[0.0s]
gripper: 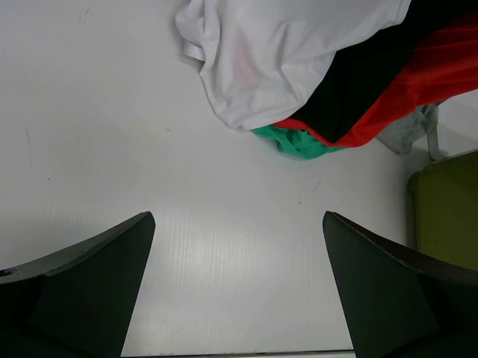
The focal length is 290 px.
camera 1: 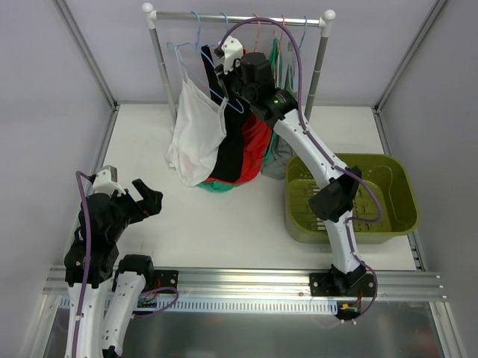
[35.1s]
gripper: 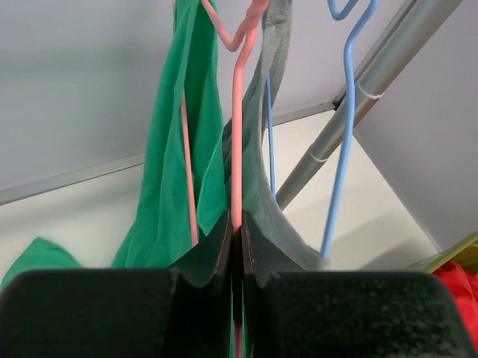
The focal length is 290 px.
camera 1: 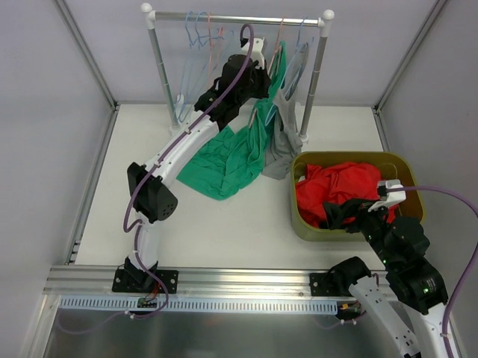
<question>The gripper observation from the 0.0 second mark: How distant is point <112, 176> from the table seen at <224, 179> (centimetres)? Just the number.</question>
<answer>13.9</answer>
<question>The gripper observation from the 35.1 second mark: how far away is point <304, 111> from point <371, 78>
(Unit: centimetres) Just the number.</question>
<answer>50.3</answer>
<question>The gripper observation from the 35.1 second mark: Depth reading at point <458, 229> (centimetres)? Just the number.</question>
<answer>60.8</answer>
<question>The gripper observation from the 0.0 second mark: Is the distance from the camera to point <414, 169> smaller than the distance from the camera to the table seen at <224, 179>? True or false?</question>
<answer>false</answer>
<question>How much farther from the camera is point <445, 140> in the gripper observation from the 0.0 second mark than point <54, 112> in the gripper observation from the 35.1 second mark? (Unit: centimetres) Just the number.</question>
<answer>20.7</answer>
